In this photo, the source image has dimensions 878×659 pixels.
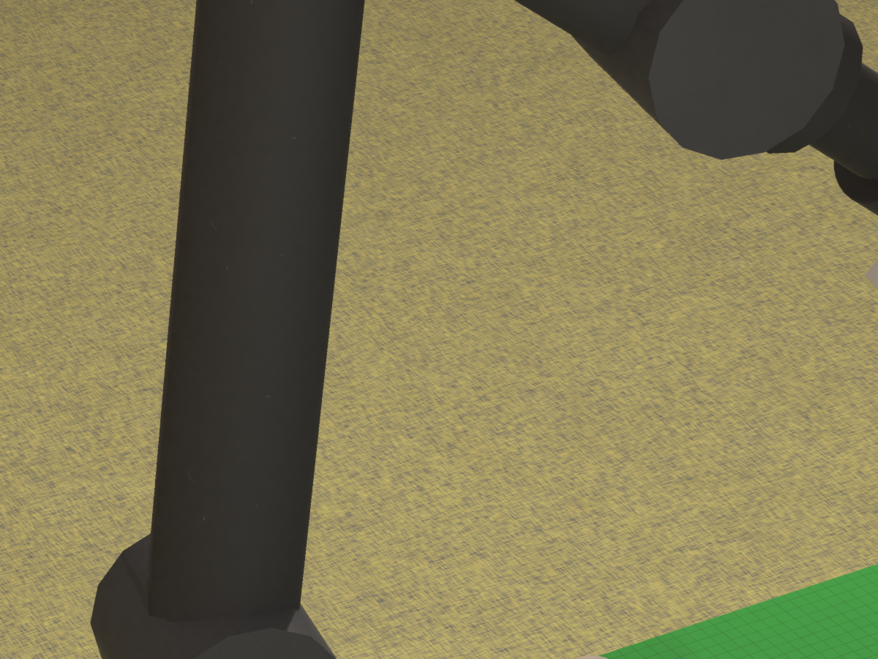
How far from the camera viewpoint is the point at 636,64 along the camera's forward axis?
1.593 m

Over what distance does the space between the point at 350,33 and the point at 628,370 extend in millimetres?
2323

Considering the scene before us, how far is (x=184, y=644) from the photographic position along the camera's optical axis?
167.7 centimetres

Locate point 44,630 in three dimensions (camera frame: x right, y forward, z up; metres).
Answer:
(-0.360, 3.437, -0.275)

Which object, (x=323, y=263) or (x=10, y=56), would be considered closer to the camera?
(x=323, y=263)

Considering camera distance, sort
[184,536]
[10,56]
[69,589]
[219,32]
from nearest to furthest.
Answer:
[219,32], [184,536], [69,589], [10,56]

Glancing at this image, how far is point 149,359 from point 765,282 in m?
0.677

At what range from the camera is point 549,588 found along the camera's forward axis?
3513mm

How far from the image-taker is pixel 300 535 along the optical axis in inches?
66.46

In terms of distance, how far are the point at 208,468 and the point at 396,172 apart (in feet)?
8.675

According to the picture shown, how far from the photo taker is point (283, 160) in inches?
62.43

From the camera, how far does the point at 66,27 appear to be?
4629 mm

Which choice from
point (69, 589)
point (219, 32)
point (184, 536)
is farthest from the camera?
point (69, 589)

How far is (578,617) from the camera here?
346.9 centimetres

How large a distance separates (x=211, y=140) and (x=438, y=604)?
192.7cm

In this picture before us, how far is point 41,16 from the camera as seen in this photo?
4657 millimetres

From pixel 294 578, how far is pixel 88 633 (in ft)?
5.787

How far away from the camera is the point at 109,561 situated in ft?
11.622

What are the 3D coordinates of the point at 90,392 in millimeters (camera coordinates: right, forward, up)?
(-354, 3828, -64)

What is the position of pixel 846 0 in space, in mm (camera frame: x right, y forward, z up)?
(512, 4737, 413)

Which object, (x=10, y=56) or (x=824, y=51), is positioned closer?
(x=824, y=51)

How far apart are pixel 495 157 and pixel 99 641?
102.52 inches
